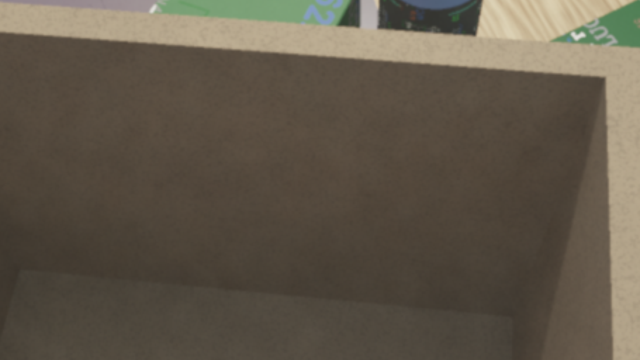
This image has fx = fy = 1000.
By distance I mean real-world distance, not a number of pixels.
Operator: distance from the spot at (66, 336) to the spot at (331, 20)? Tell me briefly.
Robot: Just about 23 cm.
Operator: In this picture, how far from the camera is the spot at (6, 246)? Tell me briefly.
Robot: The camera is 53 cm from the spot at (6, 246).
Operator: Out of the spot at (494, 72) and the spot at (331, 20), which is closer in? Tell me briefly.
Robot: It's the spot at (494, 72).
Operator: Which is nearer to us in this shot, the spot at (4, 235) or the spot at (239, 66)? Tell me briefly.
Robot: The spot at (239, 66), I think.
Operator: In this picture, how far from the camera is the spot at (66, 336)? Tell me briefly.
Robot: 54 cm from the camera.
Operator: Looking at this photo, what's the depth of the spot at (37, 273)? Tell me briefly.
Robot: Roughly 55 cm.
